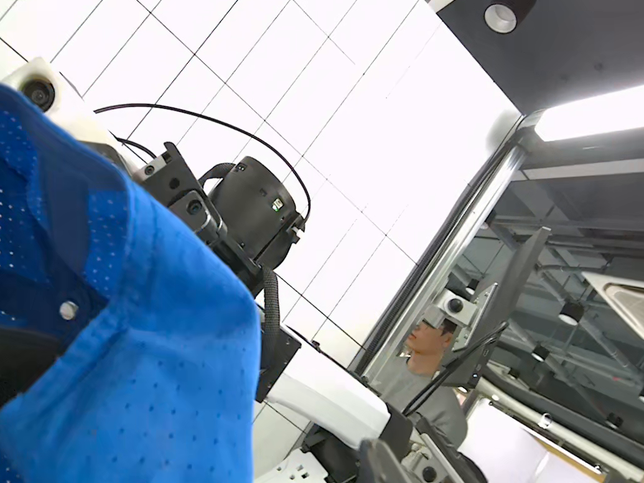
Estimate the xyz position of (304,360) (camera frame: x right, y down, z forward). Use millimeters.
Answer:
(-17, 93, 355)

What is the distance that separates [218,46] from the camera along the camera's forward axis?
0.62m

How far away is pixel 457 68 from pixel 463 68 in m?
0.01

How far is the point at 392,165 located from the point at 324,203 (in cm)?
13.9

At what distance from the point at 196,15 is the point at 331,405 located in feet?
1.79

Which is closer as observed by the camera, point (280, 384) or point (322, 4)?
point (280, 384)

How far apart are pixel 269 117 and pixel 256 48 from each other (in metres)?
0.10

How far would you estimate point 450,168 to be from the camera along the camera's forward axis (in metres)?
0.80

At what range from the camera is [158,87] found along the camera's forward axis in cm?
59.3

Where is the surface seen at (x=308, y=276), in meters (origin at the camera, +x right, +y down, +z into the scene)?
(-0.026, 0.054, 0.705)

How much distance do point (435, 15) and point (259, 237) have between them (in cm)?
64.9

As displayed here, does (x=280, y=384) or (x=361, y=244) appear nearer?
(x=280, y=384)

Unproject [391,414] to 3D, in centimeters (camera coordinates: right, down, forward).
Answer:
(7.1, 17.6, 48.0)

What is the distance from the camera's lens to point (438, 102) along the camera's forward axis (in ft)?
2.56

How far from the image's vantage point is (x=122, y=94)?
574mm

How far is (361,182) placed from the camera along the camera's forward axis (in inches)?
28.80

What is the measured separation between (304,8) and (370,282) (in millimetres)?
442

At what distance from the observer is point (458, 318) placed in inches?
29.69

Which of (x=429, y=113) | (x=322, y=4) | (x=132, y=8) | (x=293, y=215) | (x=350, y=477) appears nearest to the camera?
(x=293, y=215)

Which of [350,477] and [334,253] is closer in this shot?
[350,477]

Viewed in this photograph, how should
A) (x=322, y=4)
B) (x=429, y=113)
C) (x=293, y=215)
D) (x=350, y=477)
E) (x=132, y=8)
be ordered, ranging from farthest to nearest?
(x=429, y=113) → (x=322, y=4) → (x=132, y=8) → (x=350, y=477) → (x=293, y=215)

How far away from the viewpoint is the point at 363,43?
718 mm

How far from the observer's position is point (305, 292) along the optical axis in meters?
0.70
